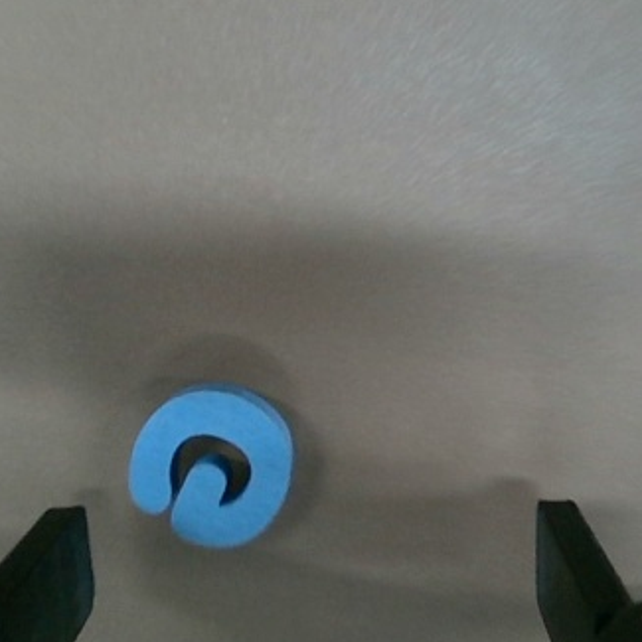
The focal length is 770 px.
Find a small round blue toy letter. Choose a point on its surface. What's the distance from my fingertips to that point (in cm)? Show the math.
Where the fingertips would meet: at (315, 552), depth ≈ 16.4 cm
Small round blue toy letter: at (218, 413), depth ≈ 14.6 cm
Forward = object depth - fingertip depth = 14.6 - 16.4 = -1.8 cm
Right of the fingertips ≈ -1.7 cm
Down from the fingertips ≈ -3.3 cm
Distance = √(forward² + right² + down²) = √((-1.8)² + (-1.7)² + (-3.3)²) = 4.1 cm
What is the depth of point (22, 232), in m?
0.152
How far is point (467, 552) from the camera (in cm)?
15.8
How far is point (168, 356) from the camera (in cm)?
15.4
